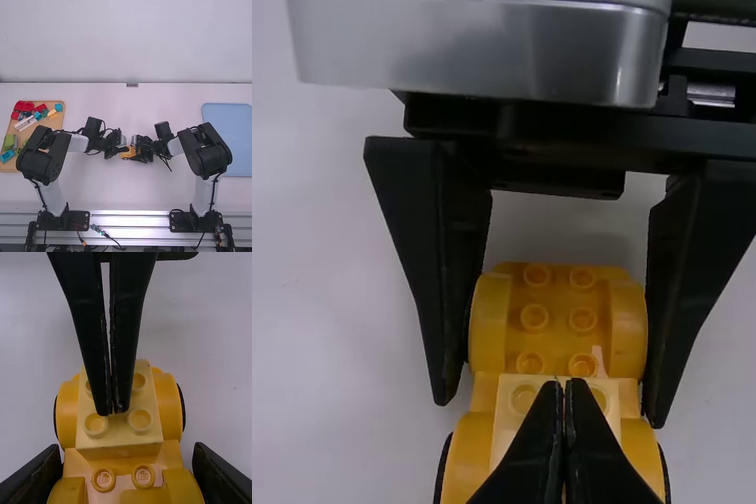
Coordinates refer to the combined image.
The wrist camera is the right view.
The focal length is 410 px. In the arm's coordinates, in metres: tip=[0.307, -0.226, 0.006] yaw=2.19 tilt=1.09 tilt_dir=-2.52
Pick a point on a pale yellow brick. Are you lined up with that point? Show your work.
Pale yellow brick: at (520, 403)
Spot straight below the gripper: (561, 446)
Error right in the image ≈ -0.010 m
Error up in the image ≈ 0.002 m
Image right, in the arm's axes = (cos(yaw), sin(yaw)) = (cos(2.19), sin(2.19)) = (-0.580, 0.814)
Image up, in the arm's axes = (-sin(yaw), cos(yaw)) = (-0.814, -0.580)
Move = error right × image right + error up × image up = -0.010 × (-0.580, 0.814) + 0.002 × (-0.814, -0.580) = (0.004, -0.009) m
New position = tip + move = (0.307, -0.226) + (0.004, -0.009) = (0.311, -0.235) m
Distance to move = √(0.004² + (-0.009)²) = 0.010 m
Lined up (within 0.02 m)? 0.010 < 0.02, so yes
